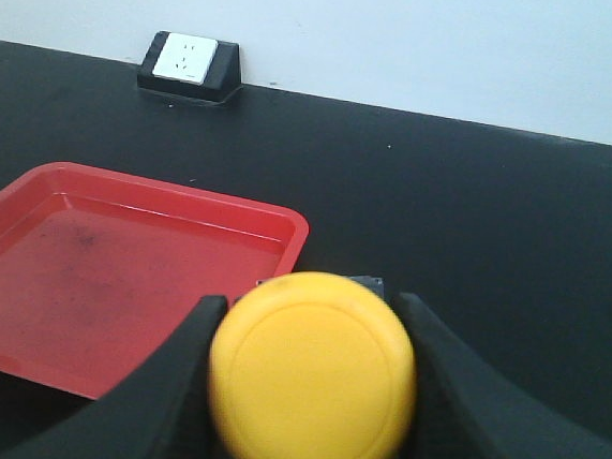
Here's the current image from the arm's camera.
Operator: How far do you reckon the point at (x=33, y=21) is from the point at (x=584, y=124), in centimeters? Roughly is fine. Leave out the unit.
Robot: 95
Operator: depth from camera for the point at (x=294, y=207)
(Unit: centimeters) Roughly is fine. Leave out the unit.
Robot: 63
Operator: Taking depth into account, what's the distance between the point at (x=415, y=324) and the point at (x=585, y=209), in centimeters? Roughly is fine. Leave out the unit.
Robot: 64
Operator: I'd like to know the distance between the point at (x=159, y=147) and the point at (x=323, y=150). (Unit: centimeters) Roughly is fine. Leave out the unit.
Robot: 22
Operator: How far does the camera sit from the point at (x=415, y=324), in centimeters? Roughly is fine. Leave out the unit.
Robot: 10
Operator: Is it the case that the point at (x=585, y=209) lies farther from the camera than the point at (x=584, y=124)? True or false?
Robot: False.
